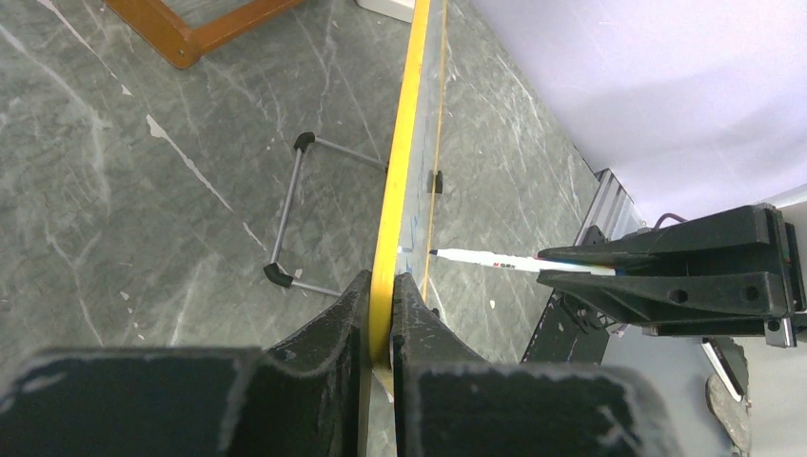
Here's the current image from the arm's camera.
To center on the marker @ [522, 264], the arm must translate right.
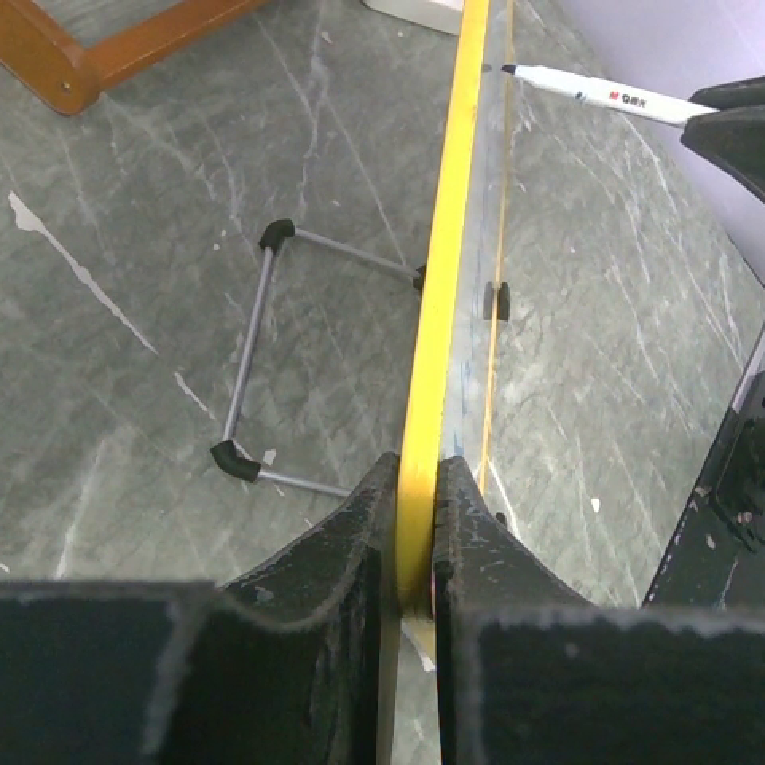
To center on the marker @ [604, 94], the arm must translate right.
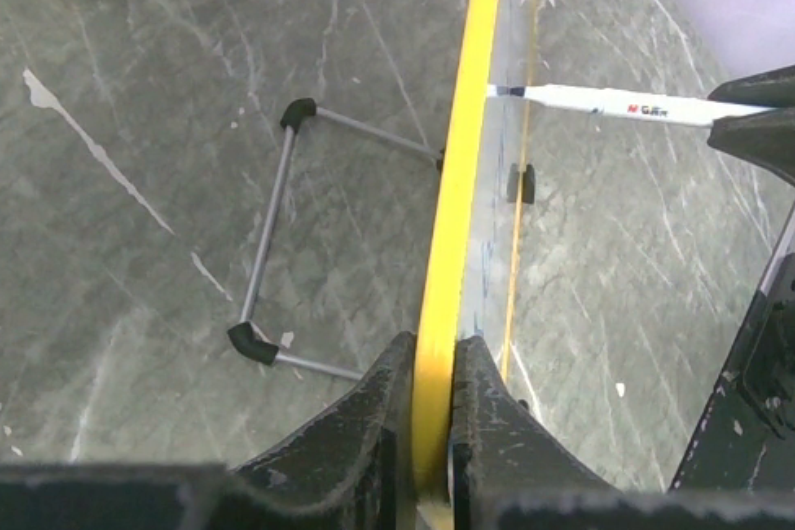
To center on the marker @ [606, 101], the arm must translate right.
